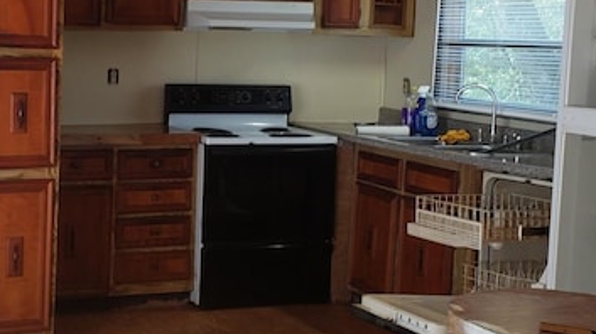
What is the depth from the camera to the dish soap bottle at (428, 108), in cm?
609.0
